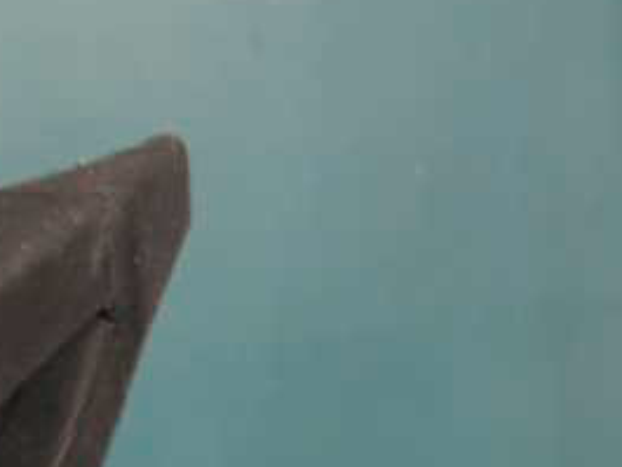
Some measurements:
Work out how far point 602,341 is from point 435,38. Give it in cm. Number only.
7.2
Estimate depth: point 435,38. Give it in cm. Number only.
30.5
Say the depth of point 468,118. Give it in cm. Number only.
29.7
Between point 165,116 and point 311,259, how far is it (cm)? Number only.
4.3
So is point 311,259 further from the camera than 10 cm, would you say? True or false?
true
Looking at this photo, what's the depth of point 468,134 (cm)? Number only.
29.5
Along the viewing direction, how far away is point 165,116 (cm)? Number only.
29.8
How much distance separates the camera from point 257,411 (cm)? Number only.
27.2
